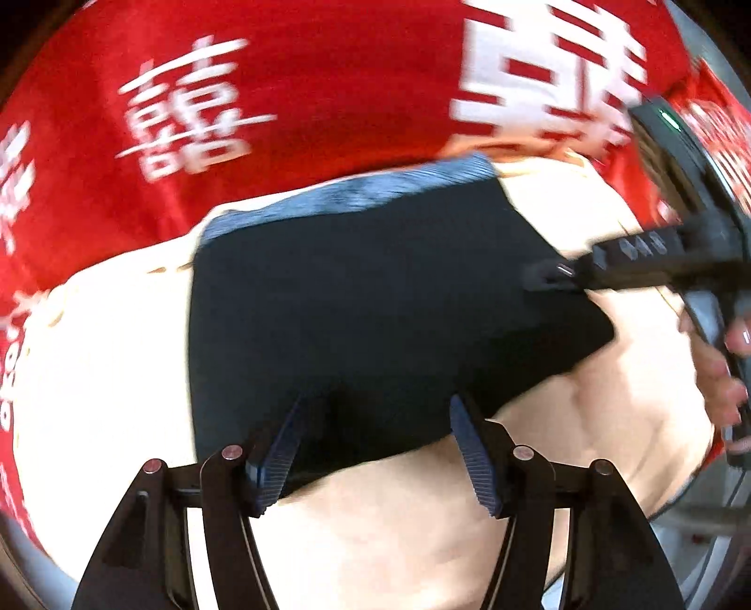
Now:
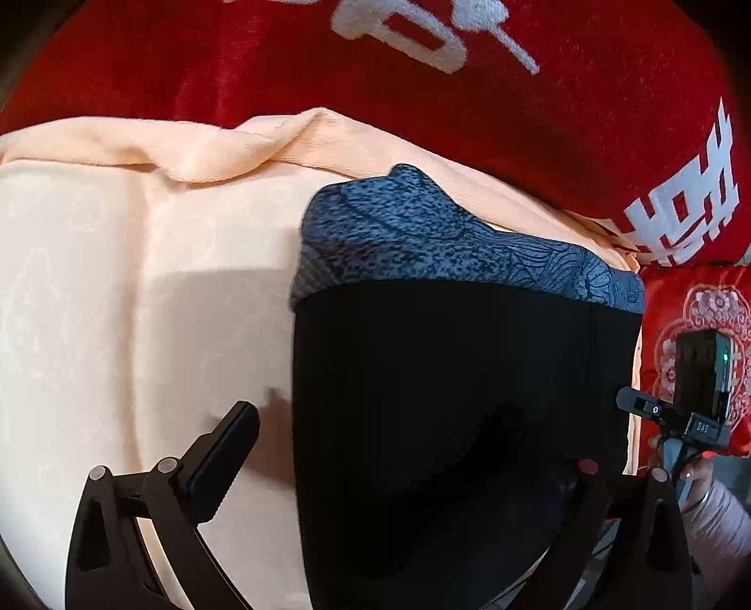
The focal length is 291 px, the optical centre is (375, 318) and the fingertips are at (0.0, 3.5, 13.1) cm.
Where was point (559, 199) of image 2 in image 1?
[413, 153]
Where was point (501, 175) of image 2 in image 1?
[353, 170]
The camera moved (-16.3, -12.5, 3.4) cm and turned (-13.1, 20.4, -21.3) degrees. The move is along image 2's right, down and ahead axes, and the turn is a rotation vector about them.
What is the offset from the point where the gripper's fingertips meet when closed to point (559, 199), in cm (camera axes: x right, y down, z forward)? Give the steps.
Match in image 1: (413, 153)
Lens distortion: too large to triangulate
Estimated depth ≈ 21.4 cm
Right of the camera ≈ 17.0 cm
Down from the camera ≈ -11.1 cm
From the fingertips = (right, down, depth) − fingertips = (17.0, -11.1, 21.4) − (0.0, 3.5, 13.1) = (17.0, -14.6, 8.3) cm
Is that point where the fingertips would close? no
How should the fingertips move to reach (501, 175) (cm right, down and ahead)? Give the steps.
Match in image 1: (353, 170)
Lens distortion: too large to triangulate
Estimated depth ≈ 19.8 cm
Right of the camera ≈ 10.1 cm
Down from the camera ≈ -11.5 cm
From the fingertips = (right, down, depth) − fingertips = (10.1, -11.5, 19.8) − (0.0, 3.5, 13.1) = (10.1, -15.0, 6.7) cm
Is that point where the fingertips would close? no
